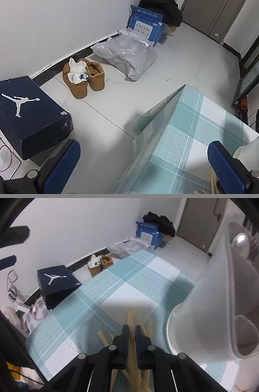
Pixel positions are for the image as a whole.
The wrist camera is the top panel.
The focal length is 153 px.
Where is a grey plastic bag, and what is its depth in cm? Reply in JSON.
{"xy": [128, 55], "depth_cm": 83.4}
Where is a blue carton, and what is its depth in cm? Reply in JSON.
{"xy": [145, 24], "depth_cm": 111.9}
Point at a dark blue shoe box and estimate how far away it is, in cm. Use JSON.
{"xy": [27, 114], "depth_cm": 40.1}
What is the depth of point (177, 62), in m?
1.242
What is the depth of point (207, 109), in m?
0.328
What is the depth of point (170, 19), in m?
1.053
